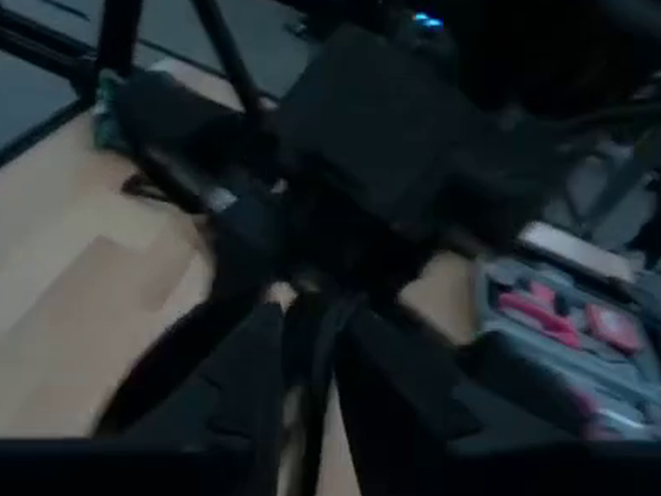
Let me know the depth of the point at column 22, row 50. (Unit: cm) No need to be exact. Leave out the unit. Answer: 65
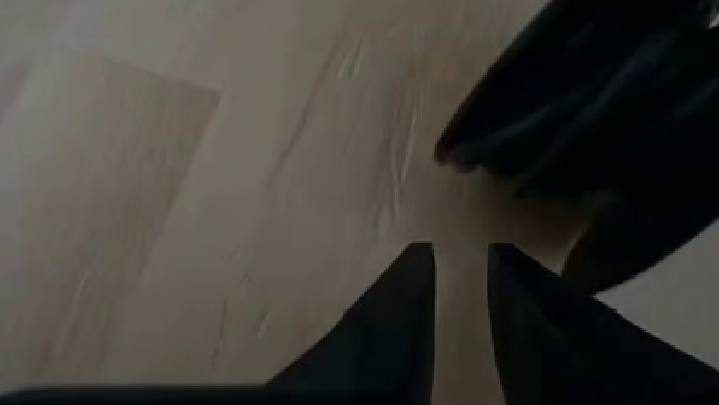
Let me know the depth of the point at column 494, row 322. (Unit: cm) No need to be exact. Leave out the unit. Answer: 10
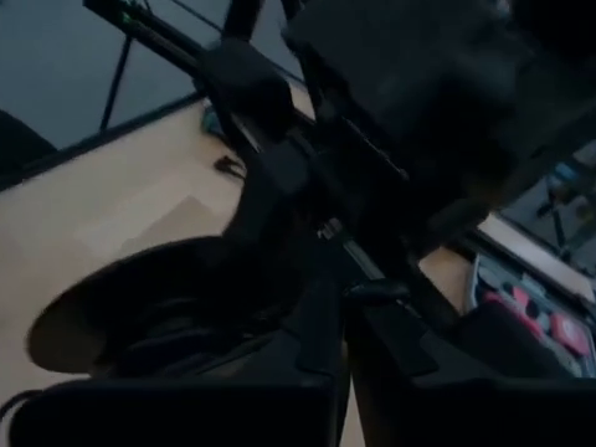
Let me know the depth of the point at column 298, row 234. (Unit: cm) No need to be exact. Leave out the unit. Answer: 14
